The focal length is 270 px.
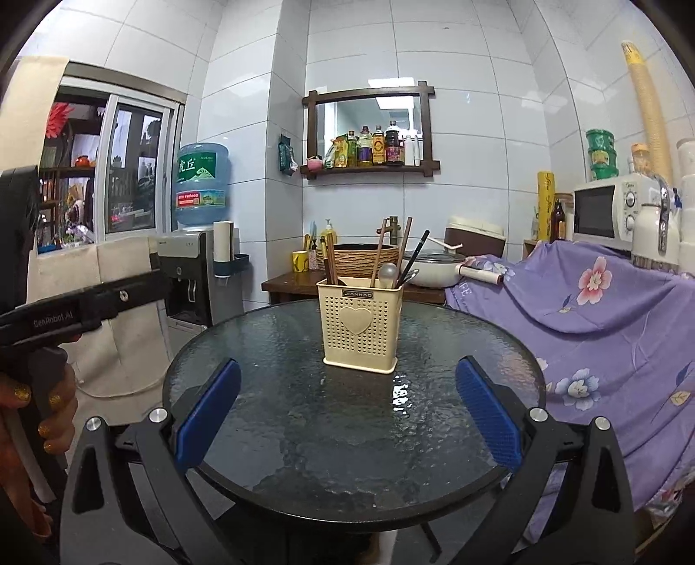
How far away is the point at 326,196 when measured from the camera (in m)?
1.489

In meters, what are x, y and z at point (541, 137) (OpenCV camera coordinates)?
(1.110, -0.821, 1.065)

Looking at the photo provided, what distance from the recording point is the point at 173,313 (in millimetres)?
1116

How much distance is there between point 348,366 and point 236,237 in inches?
39.12

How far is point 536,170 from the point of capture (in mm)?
1127

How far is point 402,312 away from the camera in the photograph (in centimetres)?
78.3

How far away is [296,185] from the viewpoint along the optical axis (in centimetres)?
143.6

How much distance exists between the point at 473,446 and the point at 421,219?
1.262 meters

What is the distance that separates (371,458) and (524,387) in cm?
29.7

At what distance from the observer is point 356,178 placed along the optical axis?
4.667 feet

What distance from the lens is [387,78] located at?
123.5 cm

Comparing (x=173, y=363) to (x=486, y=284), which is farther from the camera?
(x=486, y=284)

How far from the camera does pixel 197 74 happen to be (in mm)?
1041

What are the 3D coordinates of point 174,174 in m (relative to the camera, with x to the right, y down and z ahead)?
(-0.903, -0.555, 1.103)

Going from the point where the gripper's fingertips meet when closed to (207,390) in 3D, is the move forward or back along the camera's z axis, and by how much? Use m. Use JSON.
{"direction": "back", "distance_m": 0.045}

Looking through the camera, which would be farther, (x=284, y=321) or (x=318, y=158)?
(x=318, y=158)

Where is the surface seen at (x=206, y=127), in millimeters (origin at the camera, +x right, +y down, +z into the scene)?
(-791, -857, 1167)

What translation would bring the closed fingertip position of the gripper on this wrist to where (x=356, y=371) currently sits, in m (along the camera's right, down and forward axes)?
(0.016, 0.128, 0.334)

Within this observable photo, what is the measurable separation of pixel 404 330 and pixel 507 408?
583 millimetres

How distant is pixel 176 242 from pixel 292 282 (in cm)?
57.0

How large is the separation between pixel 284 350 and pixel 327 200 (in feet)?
3.695

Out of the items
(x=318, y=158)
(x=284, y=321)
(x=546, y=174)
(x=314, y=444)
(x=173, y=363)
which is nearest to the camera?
(x=314, y=444)

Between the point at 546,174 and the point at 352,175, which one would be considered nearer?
the point at 546,174

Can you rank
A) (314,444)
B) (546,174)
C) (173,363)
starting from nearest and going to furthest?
(314,444) < (173,363) < (546,174)

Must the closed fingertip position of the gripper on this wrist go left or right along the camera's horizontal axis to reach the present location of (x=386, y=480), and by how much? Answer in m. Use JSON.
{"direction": "right", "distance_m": 0.041}

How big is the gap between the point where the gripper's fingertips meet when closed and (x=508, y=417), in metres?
0.081

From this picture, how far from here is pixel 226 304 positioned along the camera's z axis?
116.4cm
